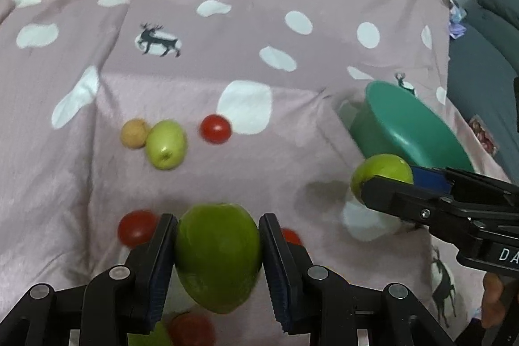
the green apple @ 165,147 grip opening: 3.5cm
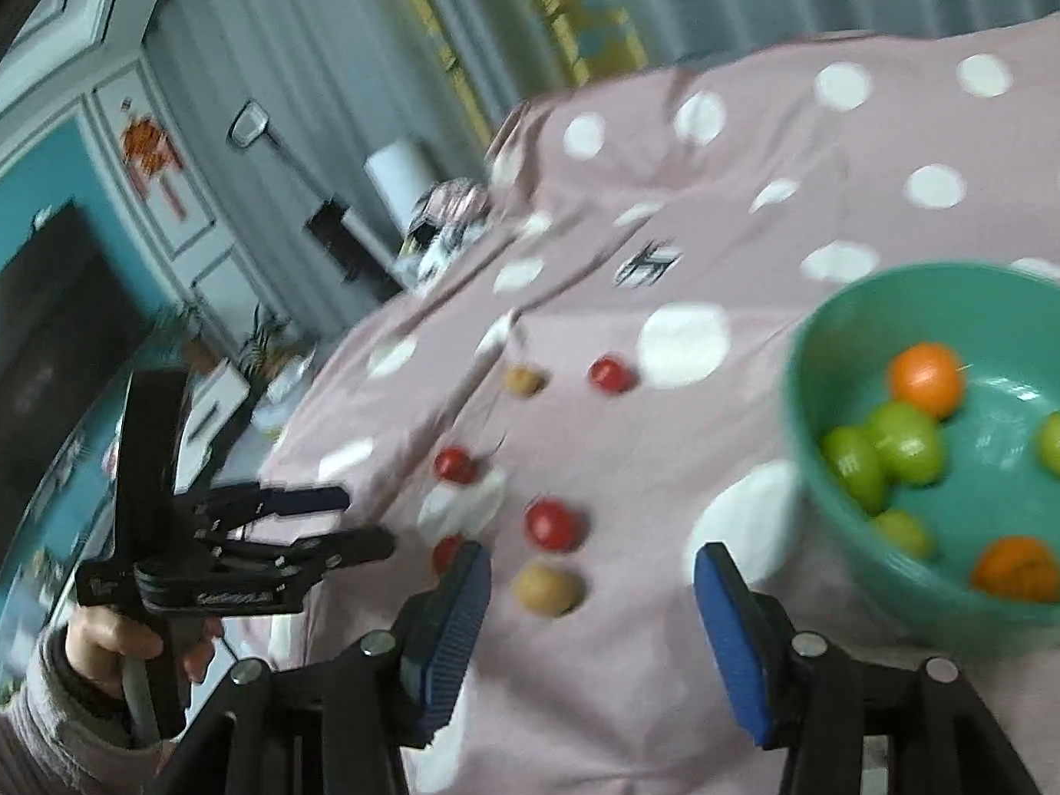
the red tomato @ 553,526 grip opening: 3.0cm
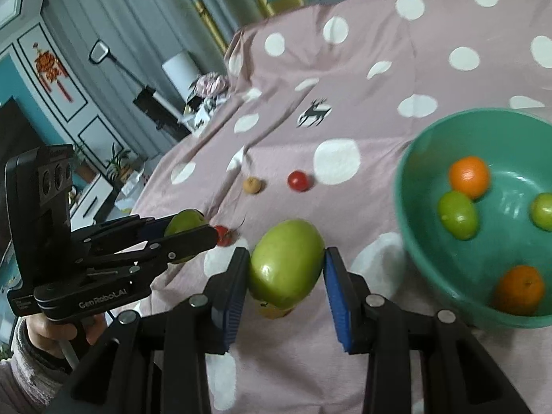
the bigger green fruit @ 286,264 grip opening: 3.2cm
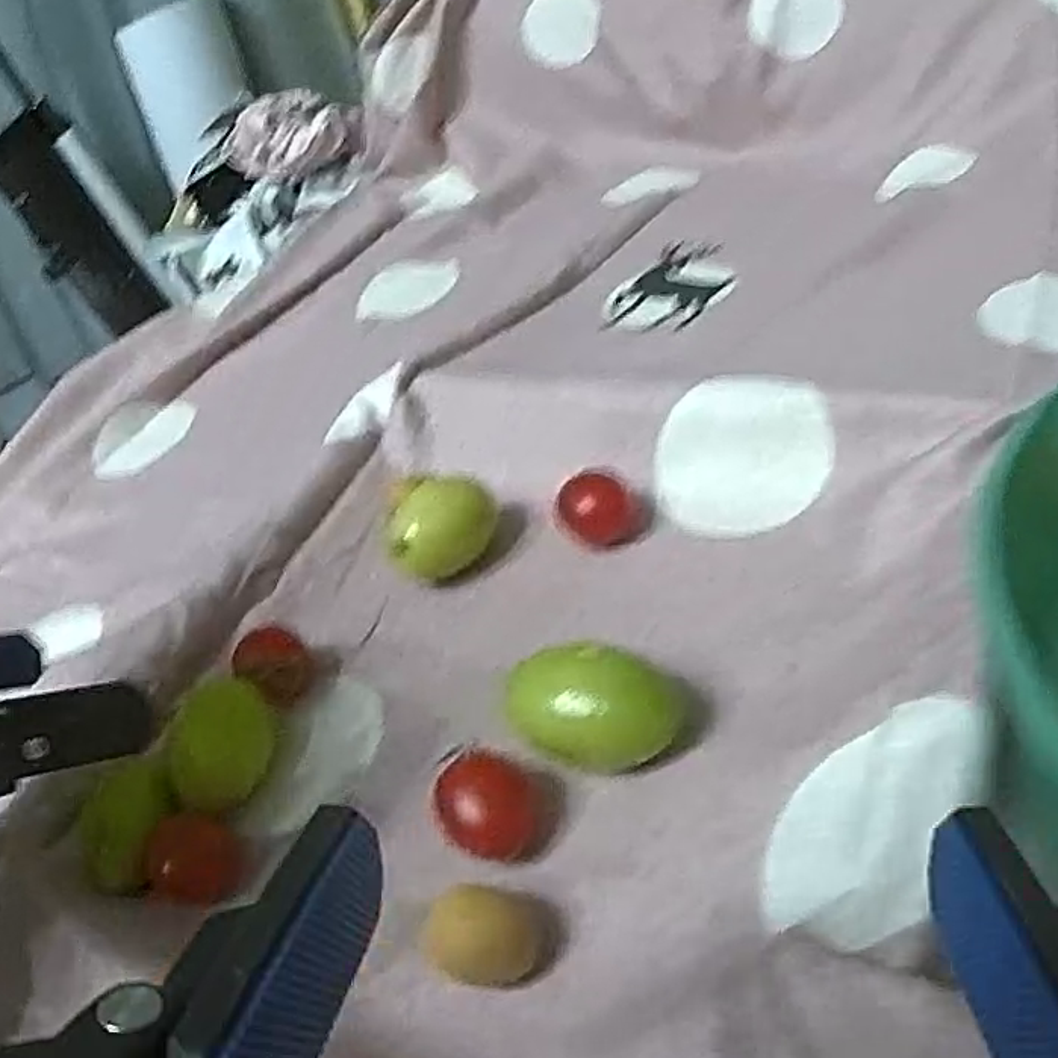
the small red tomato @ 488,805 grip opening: 3.1cm
